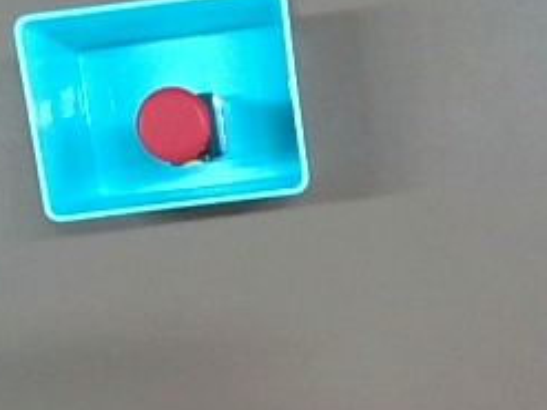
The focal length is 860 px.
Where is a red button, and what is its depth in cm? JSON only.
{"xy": [171, 125], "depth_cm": 44.2}
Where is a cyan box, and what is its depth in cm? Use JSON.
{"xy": [162, 3], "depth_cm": 43.9}
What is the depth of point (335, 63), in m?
0.511
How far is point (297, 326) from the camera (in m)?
0.538
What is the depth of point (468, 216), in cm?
52.4
